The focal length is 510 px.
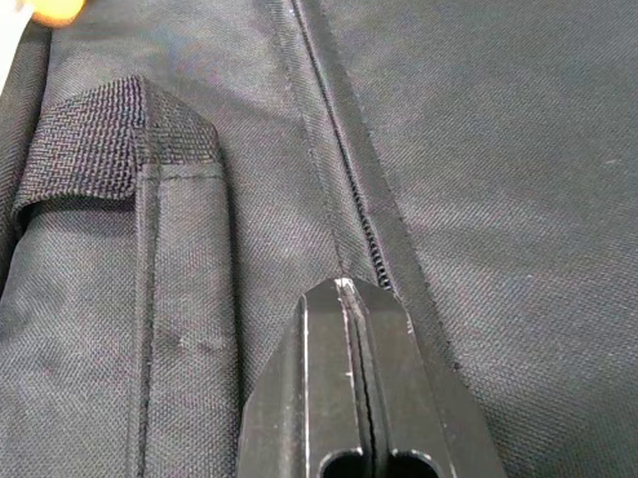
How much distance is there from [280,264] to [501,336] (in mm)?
47

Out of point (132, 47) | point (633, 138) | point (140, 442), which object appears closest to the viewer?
point (140, 442)

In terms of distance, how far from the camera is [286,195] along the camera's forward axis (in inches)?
4.72

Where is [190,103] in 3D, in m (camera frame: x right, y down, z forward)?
(-0.037, -0.038, 0.144)

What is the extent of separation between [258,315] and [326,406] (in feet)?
0.15

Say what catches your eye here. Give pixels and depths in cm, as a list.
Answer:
- strap handle (93, 149): 12.2 cm

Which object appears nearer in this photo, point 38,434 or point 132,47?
point 38,434

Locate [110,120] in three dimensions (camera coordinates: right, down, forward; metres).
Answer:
(-0.052, -0.030, 0.126)

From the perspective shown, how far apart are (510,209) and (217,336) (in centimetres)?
6.6

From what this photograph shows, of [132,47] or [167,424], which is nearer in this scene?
[167,424]

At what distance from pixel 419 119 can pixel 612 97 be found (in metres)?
0.05

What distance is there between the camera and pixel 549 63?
13.5 cm

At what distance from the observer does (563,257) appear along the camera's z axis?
0.333 feet

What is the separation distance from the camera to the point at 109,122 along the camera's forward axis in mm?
126

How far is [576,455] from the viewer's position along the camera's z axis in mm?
83

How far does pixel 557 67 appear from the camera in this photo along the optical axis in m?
0.14

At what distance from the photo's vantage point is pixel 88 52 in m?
0.16

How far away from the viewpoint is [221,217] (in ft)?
0.38
